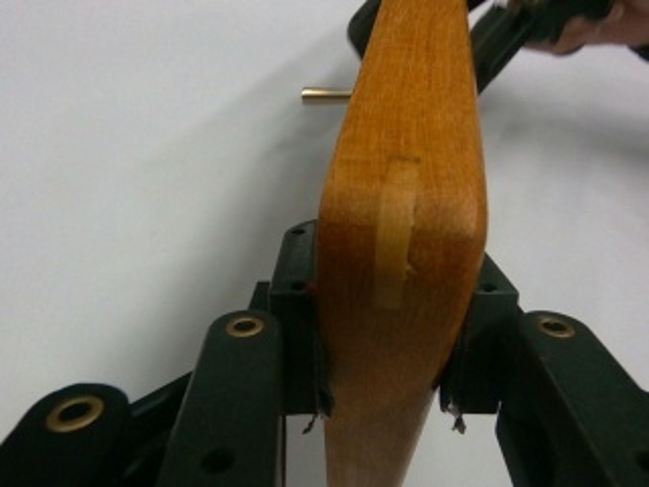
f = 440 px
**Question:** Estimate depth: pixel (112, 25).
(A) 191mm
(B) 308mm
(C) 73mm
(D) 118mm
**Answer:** (B) 308mm

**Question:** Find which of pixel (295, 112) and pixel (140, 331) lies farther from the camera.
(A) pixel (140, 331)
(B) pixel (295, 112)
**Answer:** (B) pixel (295, 112)

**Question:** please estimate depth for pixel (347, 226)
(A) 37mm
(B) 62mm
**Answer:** (B) 62mm

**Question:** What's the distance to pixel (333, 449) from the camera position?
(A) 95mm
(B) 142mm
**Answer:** (A) 95mm

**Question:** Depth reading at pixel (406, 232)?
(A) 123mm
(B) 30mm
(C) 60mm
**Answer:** (C) 60mm

